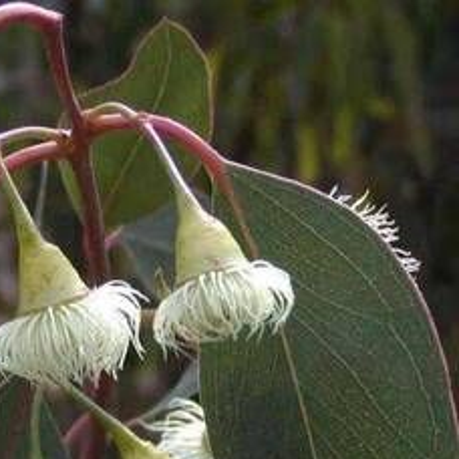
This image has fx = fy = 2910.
> What's the grasp width for the drooping flower located at (214, 278)?
The drooping flower located at (214, 278): about 1.5 centimetres.
> Could you tell me how long the drooping flower located at (214, 278) is in the real world?
2.7 centimetres end to end.
> I'm about to grab the green leaf located at (158, 93). How wide is it?
Roughly 2.0 centimetres.
> Looking at this photo, what's the depth of the green leaf located at (158, 93)?
43.3 centimetres from the camera.
> Please compute the straight-line distance between the green leaf located at (158, 93) and the drooping flower located at (214, 278).
It comes to 9.4 centimetres.
> Find the depth of the drooping flower located at (214, 278).
I'd estimate 34.4 centimetres.
